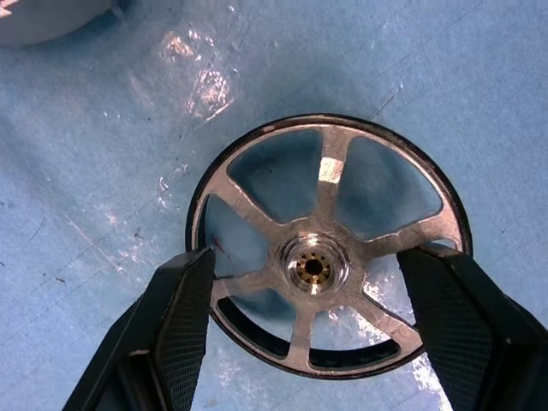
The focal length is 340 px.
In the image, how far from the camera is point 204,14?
0.100 meters

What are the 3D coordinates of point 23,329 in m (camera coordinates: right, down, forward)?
(-0.098, 0.045, 0.127)

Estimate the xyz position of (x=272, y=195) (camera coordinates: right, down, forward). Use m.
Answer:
(-0.002, -0.006, 0.115)

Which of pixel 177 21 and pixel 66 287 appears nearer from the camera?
pixel 177 21

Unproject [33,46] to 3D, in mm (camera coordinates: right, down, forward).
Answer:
(-75, -51, 101)

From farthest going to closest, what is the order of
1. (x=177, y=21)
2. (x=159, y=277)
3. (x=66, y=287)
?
(x=66, y=287)
(x=177, y=21)
(x=159, y=277)

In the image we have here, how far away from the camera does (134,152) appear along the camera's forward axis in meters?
0.111

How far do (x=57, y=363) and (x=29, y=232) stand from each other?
2.20 inches

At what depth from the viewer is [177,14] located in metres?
0.100

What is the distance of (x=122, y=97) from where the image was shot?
0.348 ft

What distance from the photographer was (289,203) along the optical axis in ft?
0.380

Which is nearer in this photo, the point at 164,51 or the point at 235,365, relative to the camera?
the point at 164,51

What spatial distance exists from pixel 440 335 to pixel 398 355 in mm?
31

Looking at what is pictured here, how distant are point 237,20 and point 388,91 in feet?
0.171

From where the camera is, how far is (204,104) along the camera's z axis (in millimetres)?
108

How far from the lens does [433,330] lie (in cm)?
8.5

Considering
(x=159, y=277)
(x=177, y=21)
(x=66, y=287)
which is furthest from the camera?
(x=66, y=287)

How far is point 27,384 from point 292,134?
5.71 inches

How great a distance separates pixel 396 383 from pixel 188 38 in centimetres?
14.8

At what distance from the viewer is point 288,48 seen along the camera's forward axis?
103 millimetres

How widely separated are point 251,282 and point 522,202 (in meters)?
0.101

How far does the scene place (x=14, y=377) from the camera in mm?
134

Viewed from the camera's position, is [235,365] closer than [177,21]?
No
